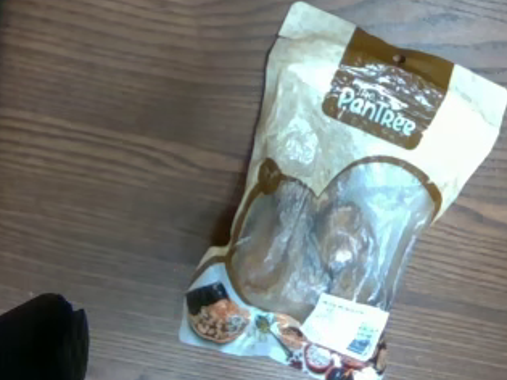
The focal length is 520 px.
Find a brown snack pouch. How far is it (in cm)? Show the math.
Location: (380, 116)
Endpoints: (277, 360), (401, 51)
Span in the image = sqrt((401 - 277)^2 + (360 - 51)^2) = 333 px
Actual span: about 21.4 cm
Distance from the camera = focal length * actual span / span in the image = 520 * 21.4 / 333 = 33.4 cm
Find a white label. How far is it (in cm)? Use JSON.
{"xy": [345, 326], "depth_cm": 32.8}
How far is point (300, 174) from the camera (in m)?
0.322
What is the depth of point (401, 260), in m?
0.340
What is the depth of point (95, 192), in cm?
34.3
